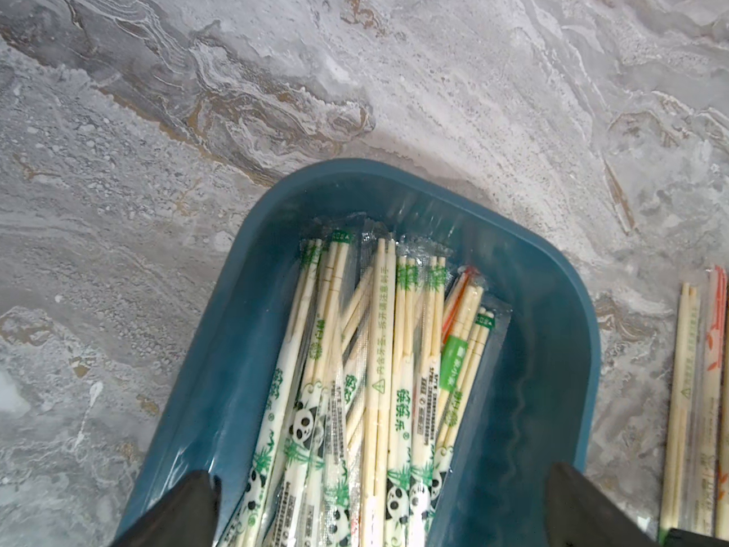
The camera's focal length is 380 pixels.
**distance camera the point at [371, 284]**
about 7.6 inches

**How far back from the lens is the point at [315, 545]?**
about 6.9 inches

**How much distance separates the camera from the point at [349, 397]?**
about 7.3 inches

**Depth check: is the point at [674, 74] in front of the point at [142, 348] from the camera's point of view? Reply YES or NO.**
NO

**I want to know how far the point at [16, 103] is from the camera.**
about 7.2 inches

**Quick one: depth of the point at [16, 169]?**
about 7.1 inches

